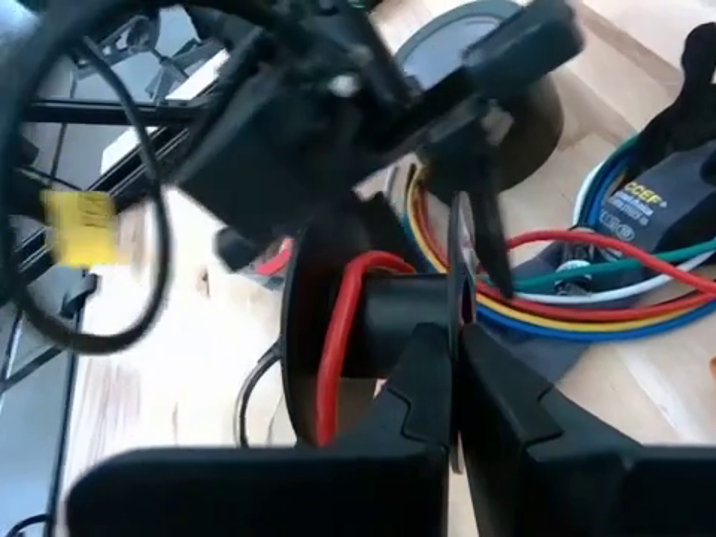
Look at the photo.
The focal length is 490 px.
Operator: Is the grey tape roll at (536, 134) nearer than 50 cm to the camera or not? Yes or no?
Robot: Yes
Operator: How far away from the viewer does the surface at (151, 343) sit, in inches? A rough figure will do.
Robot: Roughly 18 in
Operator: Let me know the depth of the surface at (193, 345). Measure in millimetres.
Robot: Roughly 431 mm
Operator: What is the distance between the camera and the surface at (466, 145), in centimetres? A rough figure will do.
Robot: Roughly 18 cm
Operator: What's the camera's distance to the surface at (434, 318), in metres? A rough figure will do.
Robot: Roughly 0.11 m
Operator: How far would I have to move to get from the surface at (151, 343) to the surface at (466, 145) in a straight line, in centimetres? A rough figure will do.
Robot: Roughly 39 cm
